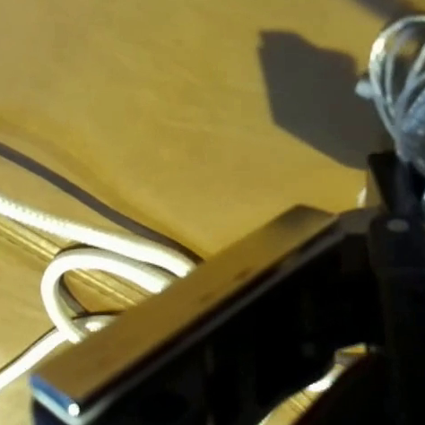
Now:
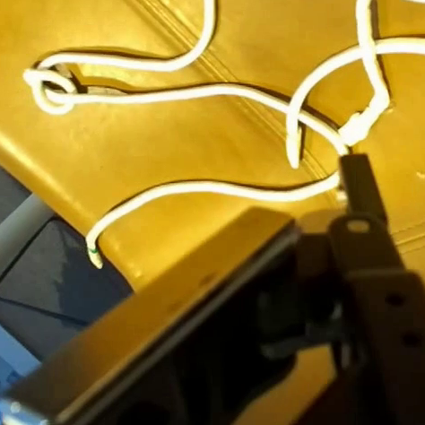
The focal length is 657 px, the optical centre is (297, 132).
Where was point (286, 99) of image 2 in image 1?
hidden
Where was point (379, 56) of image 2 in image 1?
hidden
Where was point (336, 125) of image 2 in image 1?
hidden
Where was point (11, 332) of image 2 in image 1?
out of view
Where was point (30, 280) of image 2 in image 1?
out of view
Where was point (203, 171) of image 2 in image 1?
out of view
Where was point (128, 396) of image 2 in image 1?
on the gripper
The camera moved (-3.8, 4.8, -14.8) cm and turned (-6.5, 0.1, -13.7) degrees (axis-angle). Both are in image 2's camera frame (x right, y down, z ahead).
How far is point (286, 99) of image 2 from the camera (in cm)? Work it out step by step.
Match in image 1: hidden, so can't triangulate
Estimated depth ≈ 39.2 cm
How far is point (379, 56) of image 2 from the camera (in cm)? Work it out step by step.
Match in image 1: hidden, so can't triangulate
Estimated depth ≈ 34.4 cm
